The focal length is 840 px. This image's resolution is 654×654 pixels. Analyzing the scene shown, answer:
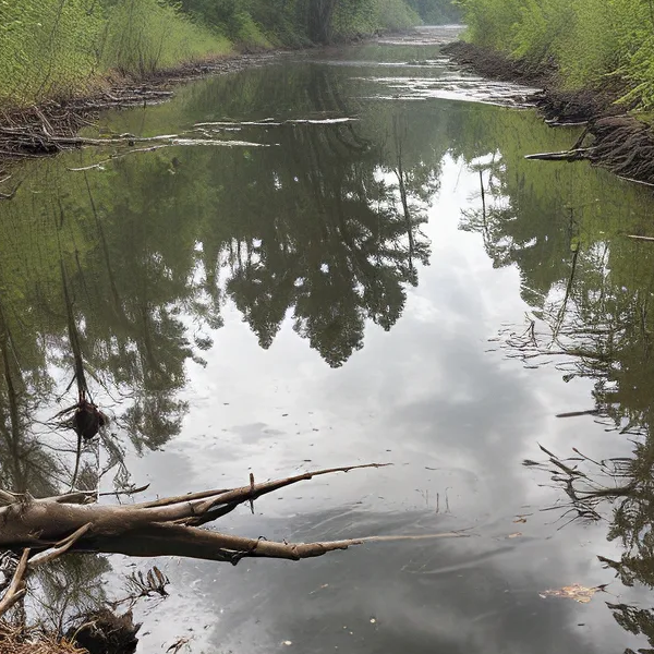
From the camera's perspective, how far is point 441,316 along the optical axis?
278 inches

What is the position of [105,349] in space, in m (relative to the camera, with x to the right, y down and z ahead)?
(-1.65, 0.18, 6.42)

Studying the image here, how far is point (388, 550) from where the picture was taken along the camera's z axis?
376 cm

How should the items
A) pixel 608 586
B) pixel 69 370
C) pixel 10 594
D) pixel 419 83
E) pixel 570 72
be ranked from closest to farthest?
pixel 10 594, pixel 608 586, pixel 69 370, pixel 570 72, pixel 419 83

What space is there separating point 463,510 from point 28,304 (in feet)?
15.6

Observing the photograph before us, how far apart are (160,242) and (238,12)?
36.9m

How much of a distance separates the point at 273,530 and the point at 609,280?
4.89m

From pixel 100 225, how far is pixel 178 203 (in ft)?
4.72

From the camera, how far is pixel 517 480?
4347 mm

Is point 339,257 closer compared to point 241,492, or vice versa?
point 241,492

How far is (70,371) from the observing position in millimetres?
6013

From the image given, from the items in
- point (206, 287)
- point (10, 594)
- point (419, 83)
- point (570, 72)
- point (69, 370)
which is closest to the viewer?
point (10, 594)

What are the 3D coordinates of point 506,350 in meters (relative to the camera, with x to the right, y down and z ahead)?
(1.32, 0.18, 6.15)

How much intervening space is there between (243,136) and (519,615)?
1431 centimetres

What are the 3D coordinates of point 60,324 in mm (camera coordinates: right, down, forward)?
(-2139, -11, 6954)

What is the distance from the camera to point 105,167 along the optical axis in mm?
13893

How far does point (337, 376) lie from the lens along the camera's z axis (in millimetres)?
5864

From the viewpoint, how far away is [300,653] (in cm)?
312

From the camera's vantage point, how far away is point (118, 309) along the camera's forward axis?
7.33m

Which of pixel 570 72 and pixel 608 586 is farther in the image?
pixel 570 72

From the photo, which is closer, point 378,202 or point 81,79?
point 378,202

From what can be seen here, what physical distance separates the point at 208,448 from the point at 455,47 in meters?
42.3

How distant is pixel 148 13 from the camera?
88.0ft
